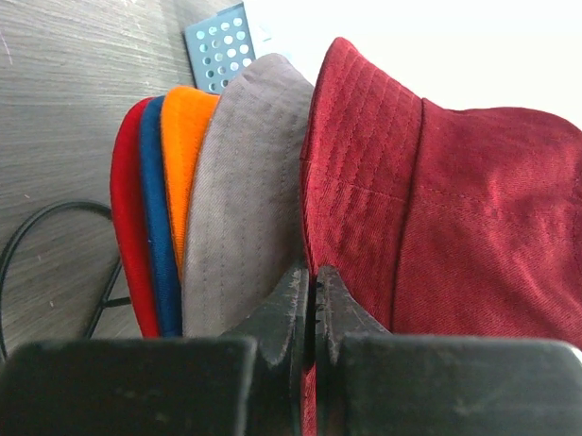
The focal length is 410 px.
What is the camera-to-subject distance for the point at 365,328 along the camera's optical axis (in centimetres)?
8.4

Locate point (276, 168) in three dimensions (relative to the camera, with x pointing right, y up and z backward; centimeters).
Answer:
(-0.6, 2.0, -16.6)

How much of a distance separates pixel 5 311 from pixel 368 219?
0.189 meters

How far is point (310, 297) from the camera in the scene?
114 mm

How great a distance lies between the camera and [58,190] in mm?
262

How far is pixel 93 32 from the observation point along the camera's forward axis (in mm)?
324

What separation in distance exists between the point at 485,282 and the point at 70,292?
233 mm

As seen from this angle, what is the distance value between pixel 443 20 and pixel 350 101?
2.107ft

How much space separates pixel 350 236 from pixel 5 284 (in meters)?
0.181

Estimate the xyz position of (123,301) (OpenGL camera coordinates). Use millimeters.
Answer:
(-115, -58, -287)

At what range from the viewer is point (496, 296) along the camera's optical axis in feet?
0.507

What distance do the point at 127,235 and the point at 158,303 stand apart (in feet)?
0.099

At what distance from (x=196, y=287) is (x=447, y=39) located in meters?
0.717

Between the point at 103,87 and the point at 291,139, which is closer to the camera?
the point at 291,139

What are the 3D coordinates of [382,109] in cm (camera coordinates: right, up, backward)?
(4.1, 4.9, -18.3)

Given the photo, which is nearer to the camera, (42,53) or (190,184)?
(190,184)

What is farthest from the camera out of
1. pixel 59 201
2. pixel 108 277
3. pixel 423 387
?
pixel 108 277

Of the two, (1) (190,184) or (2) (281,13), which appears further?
(2) (281,13)

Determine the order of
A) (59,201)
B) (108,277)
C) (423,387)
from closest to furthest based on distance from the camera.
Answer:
(423,387), (59,201), (108,277)

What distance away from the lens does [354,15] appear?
2.372 ft

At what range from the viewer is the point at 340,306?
0.098 meters

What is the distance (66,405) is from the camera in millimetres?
32

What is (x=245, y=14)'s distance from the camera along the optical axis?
0.447 metres
